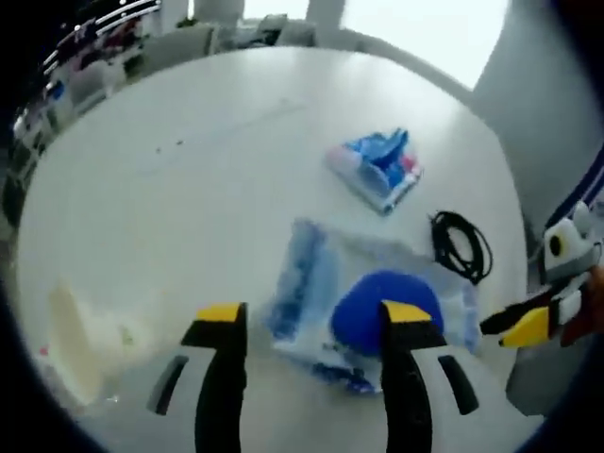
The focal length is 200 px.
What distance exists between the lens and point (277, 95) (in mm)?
339

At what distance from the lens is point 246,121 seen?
0.894ft

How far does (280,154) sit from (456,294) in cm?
26.2

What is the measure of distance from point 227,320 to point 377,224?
0.581 ft

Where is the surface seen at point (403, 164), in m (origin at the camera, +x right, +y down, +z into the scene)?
(0.136, -0.083, 0.261)

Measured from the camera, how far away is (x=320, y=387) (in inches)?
4.59

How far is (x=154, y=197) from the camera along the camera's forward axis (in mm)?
174

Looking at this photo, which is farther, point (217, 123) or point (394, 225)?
point (217, 123)

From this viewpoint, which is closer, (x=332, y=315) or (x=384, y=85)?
(x=332, y=315)

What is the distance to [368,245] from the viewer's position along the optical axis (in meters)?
0.176

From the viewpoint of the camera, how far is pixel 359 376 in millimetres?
118

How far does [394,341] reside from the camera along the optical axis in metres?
0.071

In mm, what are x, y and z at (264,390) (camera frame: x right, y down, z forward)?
(-34, 127, 108)

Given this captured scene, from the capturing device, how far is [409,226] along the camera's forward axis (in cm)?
22.0

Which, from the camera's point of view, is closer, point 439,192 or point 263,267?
point 263,267

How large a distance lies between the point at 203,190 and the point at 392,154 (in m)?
0.229

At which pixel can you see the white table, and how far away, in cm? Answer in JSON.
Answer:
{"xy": [189, 170], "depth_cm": 20.3}

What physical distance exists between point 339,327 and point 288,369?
5.3 cm
